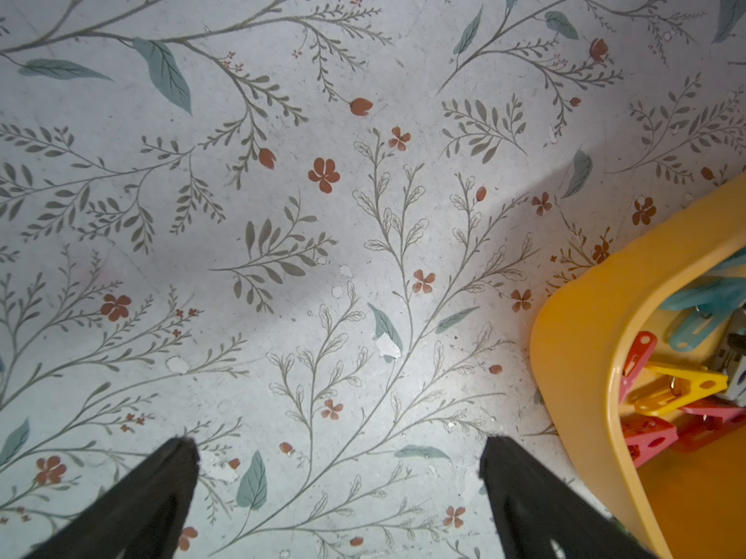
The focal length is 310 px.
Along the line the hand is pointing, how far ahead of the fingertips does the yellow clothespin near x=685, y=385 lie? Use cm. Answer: 8 cm
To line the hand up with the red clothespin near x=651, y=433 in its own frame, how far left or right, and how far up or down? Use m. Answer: right: 0.18 m / down: 0.07 m
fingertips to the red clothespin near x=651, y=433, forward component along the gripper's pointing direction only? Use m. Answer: 0.06 m
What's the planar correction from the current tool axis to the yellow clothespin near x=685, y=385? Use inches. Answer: right: 8 in / down: 2 in
